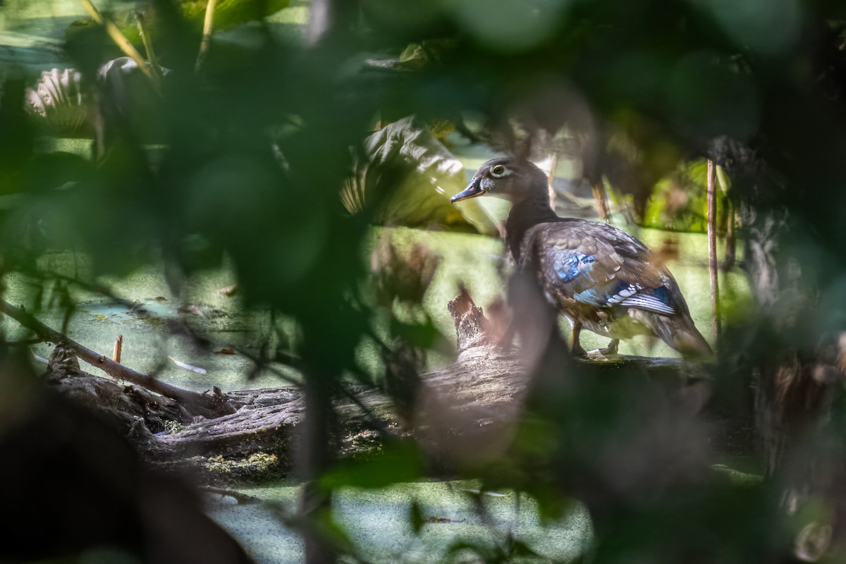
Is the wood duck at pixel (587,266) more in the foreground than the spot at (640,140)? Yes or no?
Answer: No.
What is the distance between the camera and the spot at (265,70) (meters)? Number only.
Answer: 0.926
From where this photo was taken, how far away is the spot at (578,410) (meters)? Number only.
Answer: 1.029
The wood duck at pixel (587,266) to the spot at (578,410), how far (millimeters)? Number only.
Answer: 696
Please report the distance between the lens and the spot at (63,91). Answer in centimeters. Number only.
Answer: 95.0
